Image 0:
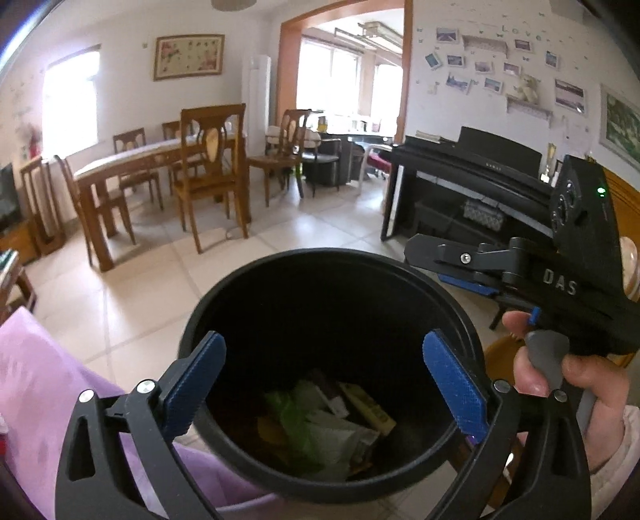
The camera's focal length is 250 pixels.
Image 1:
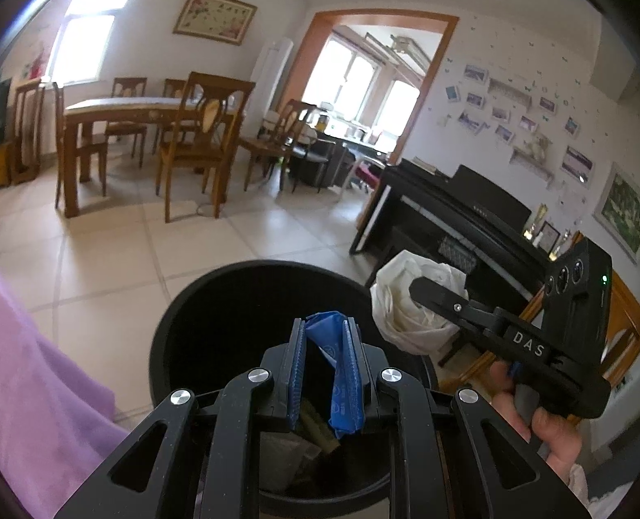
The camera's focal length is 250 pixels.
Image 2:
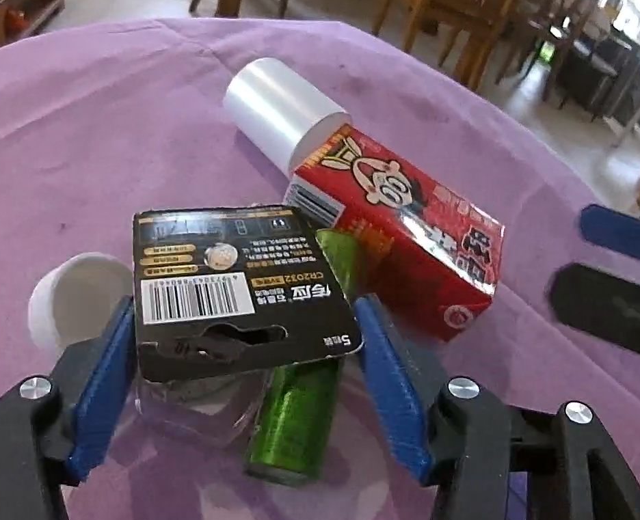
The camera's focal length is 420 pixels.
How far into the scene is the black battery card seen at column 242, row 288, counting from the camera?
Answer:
~0.12 meters
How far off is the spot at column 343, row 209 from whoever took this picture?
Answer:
~0.15 meters
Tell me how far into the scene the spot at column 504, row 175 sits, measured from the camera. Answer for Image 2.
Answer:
~0.26 meters
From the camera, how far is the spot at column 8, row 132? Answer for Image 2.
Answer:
~0.17 meters
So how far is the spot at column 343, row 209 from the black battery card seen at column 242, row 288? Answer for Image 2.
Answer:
~0.05 meters
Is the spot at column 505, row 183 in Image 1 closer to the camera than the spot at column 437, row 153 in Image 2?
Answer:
No
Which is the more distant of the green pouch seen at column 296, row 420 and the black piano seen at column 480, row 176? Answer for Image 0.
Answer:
The black piano
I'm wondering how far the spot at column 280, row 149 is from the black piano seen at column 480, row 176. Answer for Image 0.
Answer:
~1.99 meters
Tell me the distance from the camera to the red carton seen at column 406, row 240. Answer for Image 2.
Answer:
~0.15 meters
